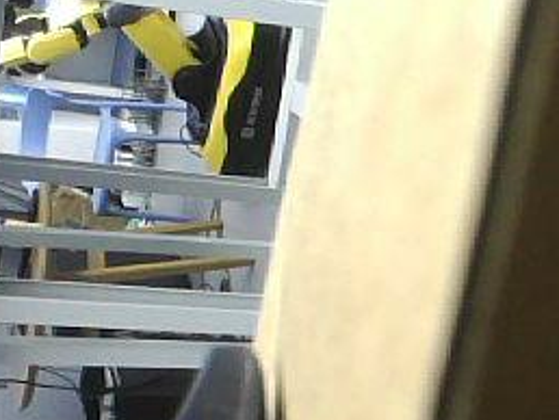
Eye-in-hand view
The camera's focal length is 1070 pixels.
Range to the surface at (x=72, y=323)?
About 2034 millimeters from the camera.
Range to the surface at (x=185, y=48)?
About 4298 millimeters from the camera.
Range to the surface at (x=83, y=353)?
About 2151 millimeters from the camera.
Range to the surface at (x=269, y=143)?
About 3730 millimeters from the camera.
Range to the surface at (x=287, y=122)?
About 3488 millimeters from the camera.
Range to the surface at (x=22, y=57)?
About 3611 millimeters from the camera.
